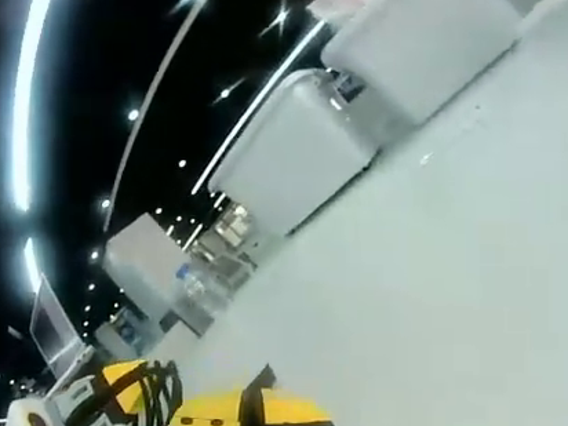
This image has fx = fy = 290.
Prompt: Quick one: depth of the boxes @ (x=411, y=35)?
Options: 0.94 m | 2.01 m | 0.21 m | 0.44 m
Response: 0.44 m

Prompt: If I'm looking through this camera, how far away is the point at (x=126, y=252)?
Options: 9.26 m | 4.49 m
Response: 4.49 m

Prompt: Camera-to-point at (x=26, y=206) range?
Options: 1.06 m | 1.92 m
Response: 1.92 m

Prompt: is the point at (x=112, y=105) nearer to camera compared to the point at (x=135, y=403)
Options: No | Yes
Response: No

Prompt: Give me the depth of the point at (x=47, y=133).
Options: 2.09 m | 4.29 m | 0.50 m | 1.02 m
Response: 2.09 m

